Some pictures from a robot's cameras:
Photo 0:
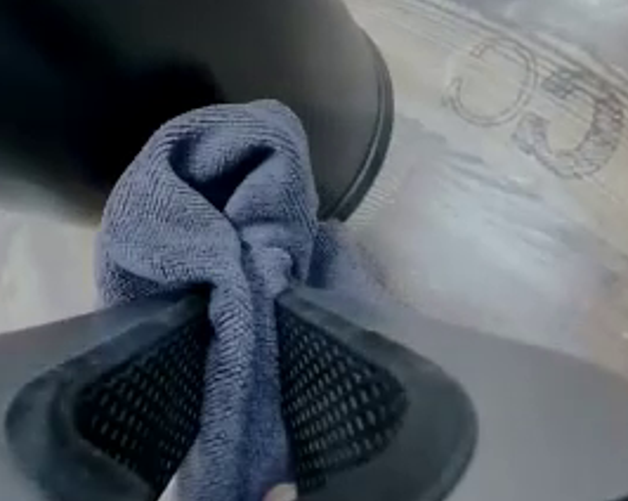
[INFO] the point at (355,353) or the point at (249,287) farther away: the point at (249,287)
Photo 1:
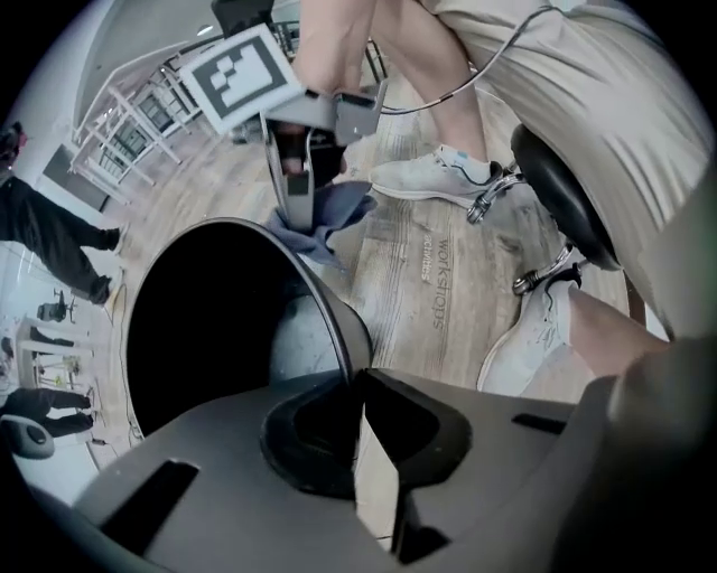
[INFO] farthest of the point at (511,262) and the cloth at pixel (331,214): the point at (511,262)
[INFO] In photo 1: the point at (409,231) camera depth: 363 millimetres
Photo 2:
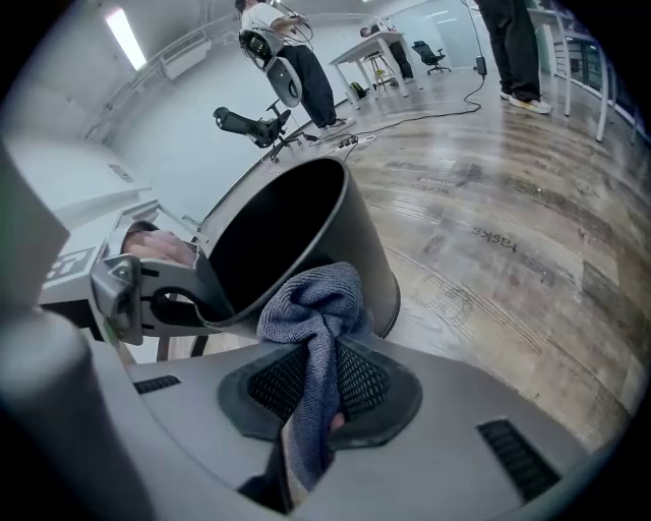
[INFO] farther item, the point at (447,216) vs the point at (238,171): the point at (238,171)
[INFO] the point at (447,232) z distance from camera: 282 millimetres
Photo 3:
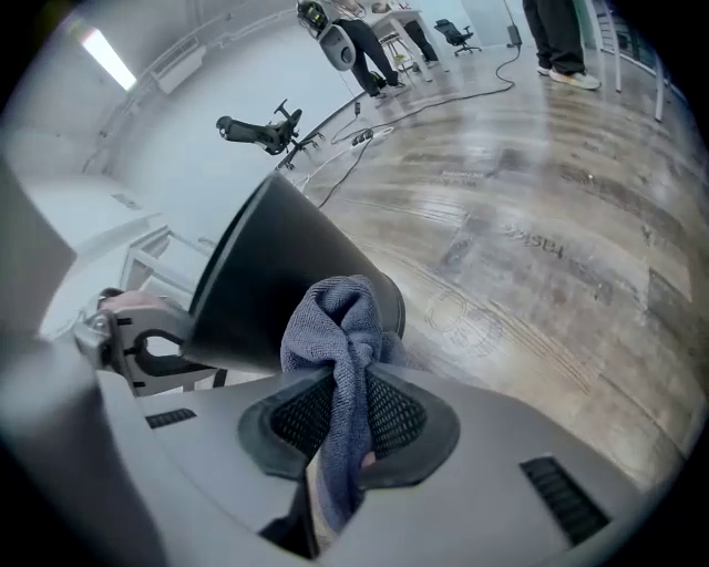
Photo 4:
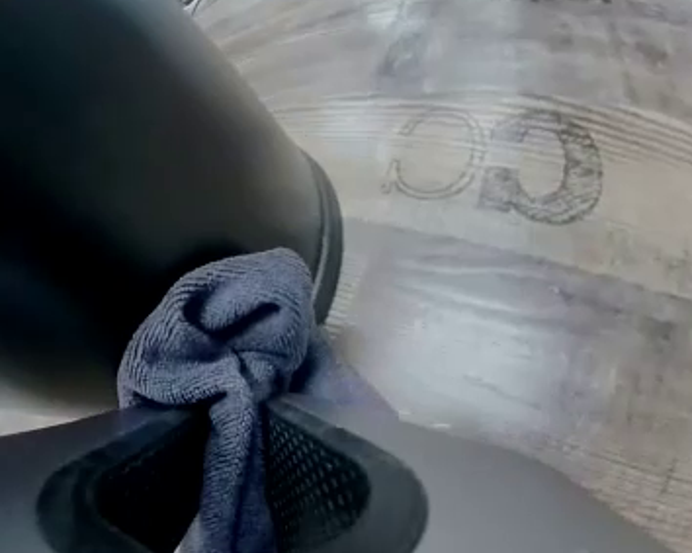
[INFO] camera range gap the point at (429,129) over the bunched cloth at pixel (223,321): 77 millimetres
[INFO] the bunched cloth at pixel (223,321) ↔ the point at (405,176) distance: 123 millimetres
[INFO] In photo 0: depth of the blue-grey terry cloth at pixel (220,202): 109 millimetres
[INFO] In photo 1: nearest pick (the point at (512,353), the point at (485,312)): the point at (512,353)
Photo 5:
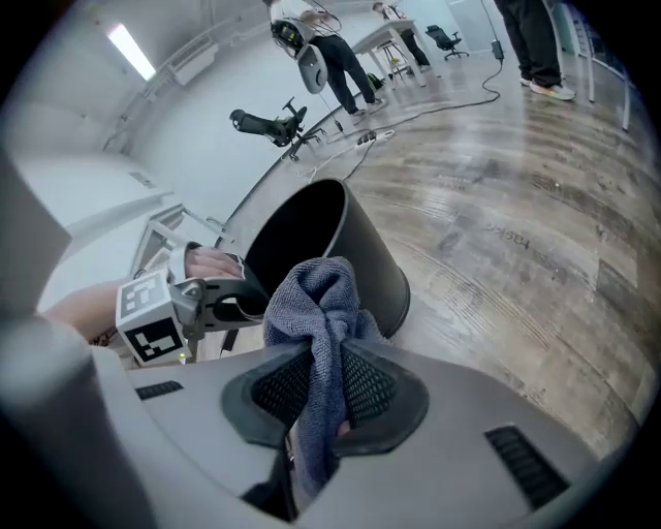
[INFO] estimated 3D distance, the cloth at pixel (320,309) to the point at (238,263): 167 millimetres
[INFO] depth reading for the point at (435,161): 425 millimetres
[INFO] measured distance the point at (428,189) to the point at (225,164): 3585 millimetres
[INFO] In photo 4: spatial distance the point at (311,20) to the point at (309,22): 3 millimetres
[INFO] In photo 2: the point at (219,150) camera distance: 2285 millimetres
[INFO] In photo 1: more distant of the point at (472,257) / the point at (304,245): the point at (472,257)
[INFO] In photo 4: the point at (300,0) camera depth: 313 millimetres
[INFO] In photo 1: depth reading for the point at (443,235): 355 millimetres
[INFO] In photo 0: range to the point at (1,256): 463 millimetres
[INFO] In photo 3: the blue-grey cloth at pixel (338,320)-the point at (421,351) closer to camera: the blue-grey cloth at pixel (338,320)
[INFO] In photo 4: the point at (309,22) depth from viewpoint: 275 millimetres
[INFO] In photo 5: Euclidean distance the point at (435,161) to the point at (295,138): 2319 millimetres
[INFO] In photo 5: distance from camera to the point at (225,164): 2485 millimetres
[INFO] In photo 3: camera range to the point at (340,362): 93 millimetres
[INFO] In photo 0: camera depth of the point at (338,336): 90 millimetres
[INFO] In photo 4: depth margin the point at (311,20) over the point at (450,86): 102 millimetres
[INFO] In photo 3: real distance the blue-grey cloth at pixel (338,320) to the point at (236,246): 77 millimetres
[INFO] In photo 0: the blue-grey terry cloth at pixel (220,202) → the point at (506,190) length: 174 millimetres
